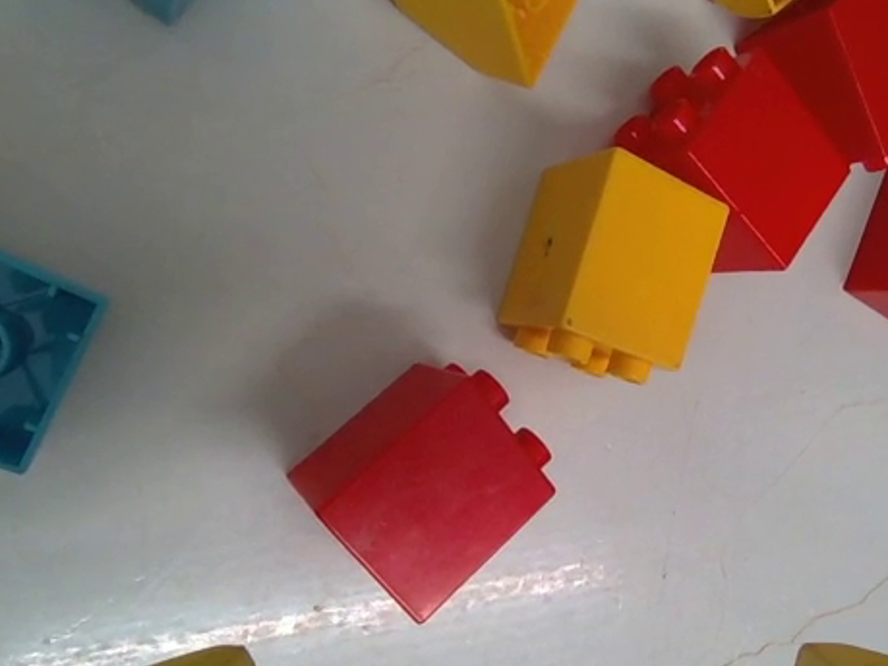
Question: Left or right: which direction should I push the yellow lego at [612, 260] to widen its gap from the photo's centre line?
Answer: right

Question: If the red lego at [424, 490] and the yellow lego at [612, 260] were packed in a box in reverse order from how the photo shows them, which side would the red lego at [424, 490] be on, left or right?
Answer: right

